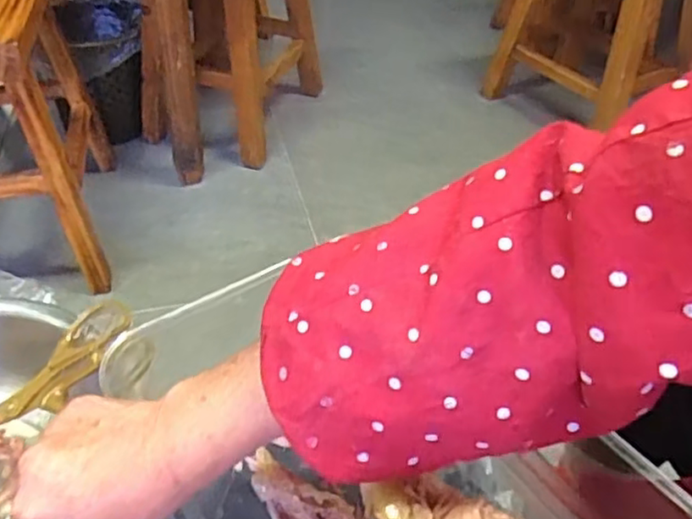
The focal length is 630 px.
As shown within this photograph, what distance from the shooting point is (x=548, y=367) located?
291 mm

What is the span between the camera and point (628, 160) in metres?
0.24

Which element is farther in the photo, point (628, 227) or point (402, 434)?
point (402, 434)

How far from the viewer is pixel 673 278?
23.9 cm

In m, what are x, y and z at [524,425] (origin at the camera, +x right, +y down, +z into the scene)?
(0.085, 0.077, 0.320)

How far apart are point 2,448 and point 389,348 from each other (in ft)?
0.78

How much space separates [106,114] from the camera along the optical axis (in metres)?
1.21

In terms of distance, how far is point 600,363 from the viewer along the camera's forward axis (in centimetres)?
27.0

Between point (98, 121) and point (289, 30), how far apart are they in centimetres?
47.4

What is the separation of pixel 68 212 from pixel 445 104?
0.90 meters

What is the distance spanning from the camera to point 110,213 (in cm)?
110.8

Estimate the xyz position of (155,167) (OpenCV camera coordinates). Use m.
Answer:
(-0.390, -0.190, 1.251)

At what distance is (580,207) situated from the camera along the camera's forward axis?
0.831ft

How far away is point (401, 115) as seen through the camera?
1.41 meters

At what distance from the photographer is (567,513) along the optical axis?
467 millimetres

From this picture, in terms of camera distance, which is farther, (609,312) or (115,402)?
(115,402)

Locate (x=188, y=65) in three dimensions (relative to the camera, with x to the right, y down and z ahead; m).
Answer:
(-0.274, -0.336, 1.042)

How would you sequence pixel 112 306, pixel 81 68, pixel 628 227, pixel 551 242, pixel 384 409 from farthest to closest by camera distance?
1. pixel 81 68
2. pixel 112 306
3. pixel 384 409
4. pixel 551 242
5. pixel 628 227

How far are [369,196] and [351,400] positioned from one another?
92.3 cm

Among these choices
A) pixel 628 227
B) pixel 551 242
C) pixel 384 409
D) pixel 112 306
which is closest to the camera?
pixel 628 227

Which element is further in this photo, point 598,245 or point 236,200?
point 236,200

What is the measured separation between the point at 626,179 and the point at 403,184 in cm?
101.7

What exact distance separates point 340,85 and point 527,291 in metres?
1.26
